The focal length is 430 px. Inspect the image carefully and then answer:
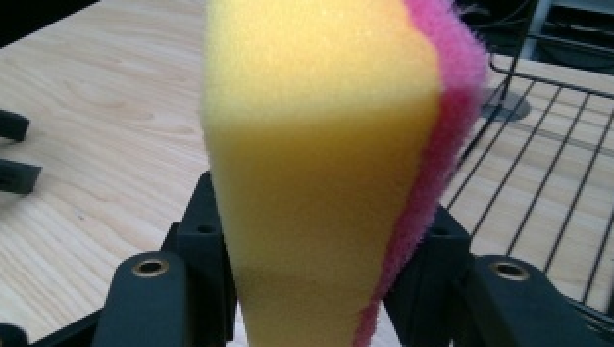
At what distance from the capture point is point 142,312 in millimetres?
58

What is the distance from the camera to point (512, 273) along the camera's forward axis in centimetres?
7.5

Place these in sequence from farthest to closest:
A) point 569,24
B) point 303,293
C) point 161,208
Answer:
point 569,24 > point 161,208 > point 303,293

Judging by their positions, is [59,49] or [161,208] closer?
[161,208]

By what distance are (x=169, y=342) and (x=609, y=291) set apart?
25.9 centimetres

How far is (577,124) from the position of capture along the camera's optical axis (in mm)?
343

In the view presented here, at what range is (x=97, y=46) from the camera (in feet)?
1.638

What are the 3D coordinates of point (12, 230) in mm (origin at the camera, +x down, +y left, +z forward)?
(41, 210, 285)

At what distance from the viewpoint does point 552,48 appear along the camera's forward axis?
1690 mm

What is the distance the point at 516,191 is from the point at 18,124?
1.303ft

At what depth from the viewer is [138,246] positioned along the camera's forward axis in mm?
270

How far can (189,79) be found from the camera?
0.426m

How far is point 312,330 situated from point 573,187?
27.8 centimetres

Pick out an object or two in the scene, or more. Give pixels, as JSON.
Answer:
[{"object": "yellow sponge", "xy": [316, 148]}, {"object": "black wire basket", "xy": [579, 157]}]

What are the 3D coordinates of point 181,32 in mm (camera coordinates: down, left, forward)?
(-171, 153, 511)

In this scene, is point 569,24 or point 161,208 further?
point 569,24

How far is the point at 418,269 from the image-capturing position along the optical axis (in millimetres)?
78
